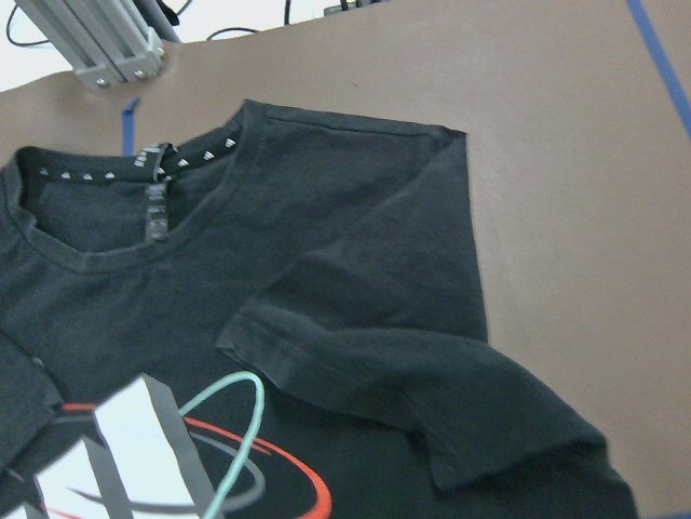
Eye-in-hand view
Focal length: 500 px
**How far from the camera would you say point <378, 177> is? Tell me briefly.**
Roughly 0.349 m.

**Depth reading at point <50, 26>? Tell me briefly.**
I'd estimate 0.359 m.

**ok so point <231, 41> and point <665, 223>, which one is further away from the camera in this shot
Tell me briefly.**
Farther: point <231, 41>

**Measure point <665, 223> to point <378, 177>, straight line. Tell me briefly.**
Approximately 0.183 m.

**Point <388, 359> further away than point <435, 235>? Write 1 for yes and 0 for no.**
0

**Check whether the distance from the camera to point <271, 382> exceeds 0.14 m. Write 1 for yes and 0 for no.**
1

